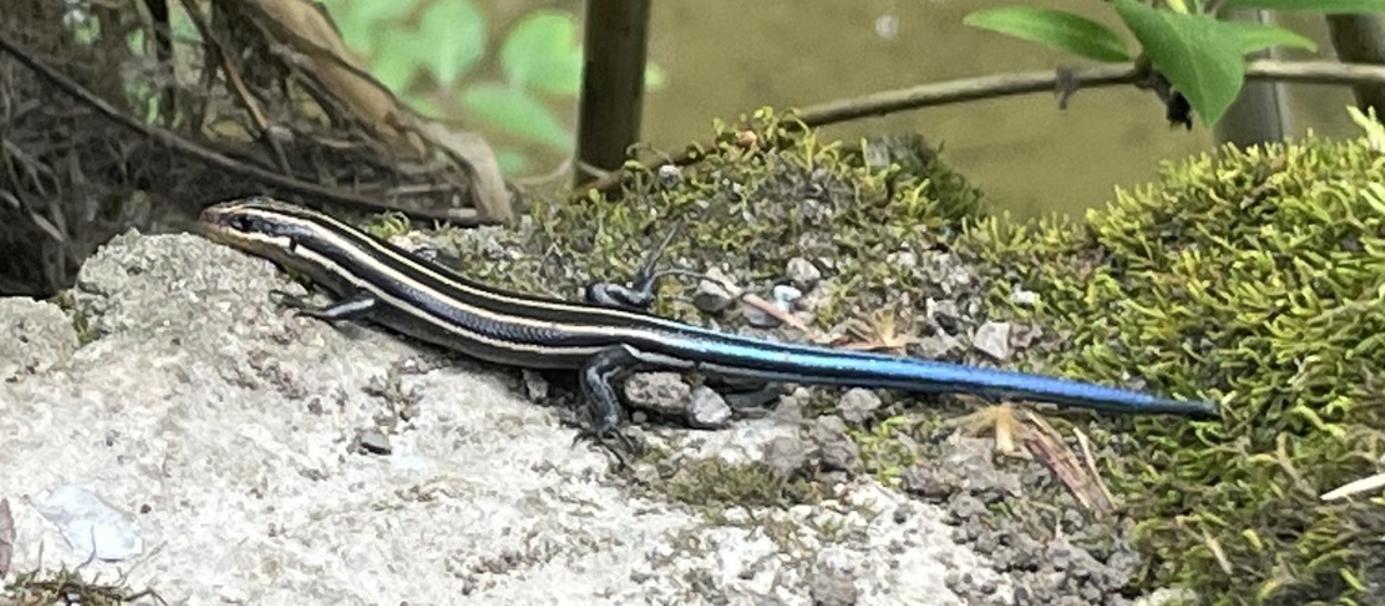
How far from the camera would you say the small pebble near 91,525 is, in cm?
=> The camera is 29.5 centimetres from the small pebble near 91,525.
